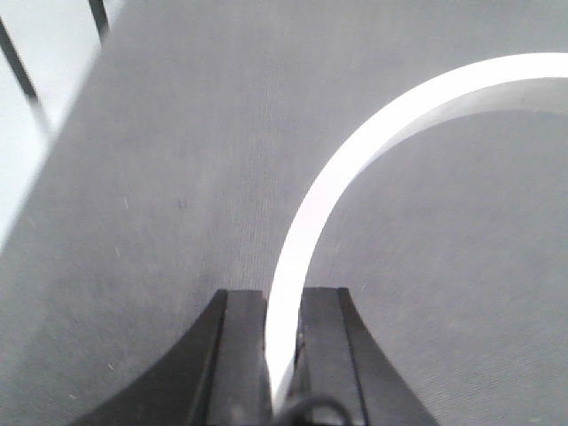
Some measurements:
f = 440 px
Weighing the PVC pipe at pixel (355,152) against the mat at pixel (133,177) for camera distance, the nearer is the PVC pipe.
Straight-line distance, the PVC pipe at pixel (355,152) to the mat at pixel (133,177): 28.1 centimetres.
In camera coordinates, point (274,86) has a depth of 43.8 centimetres.
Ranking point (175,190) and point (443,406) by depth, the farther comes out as point (175,190).
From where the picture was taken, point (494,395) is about 25.8 centimetres away.
